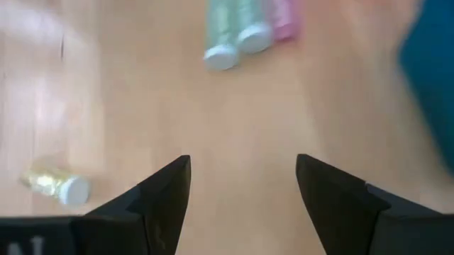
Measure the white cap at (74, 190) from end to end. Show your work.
Physical span ≈ 2.5 cm
Opposite edges: (74, 176), (74, 205)
Span in the image = 205 - 176 = 29 px
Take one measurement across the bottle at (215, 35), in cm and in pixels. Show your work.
Physical span ≈ 2.4 cm
Opposite edges: (206, 35), (234, 35)
Span in the image = 234 - 206 = 28 px
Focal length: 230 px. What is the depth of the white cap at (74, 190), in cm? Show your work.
Depth = focal length · physical span / span in the image = 230 · 2.5 / 29 = 19.8 cm
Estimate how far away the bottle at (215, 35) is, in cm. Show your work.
Depth = focal length · physical span / span in the image = 230 · 2.4 / 28 = 19.7 cm
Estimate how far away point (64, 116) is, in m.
0.243
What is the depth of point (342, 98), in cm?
17.3
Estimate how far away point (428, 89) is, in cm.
15.0
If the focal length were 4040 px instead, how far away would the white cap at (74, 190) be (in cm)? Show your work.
Depth = focal length · physical span / span in the image = 4040 · 2.5 / 29 = 348.3 cm
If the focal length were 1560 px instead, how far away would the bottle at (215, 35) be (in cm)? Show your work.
Depth = focal length · physical span / span in the image = 1560 · 2.4 / 28 = 133.7 cm
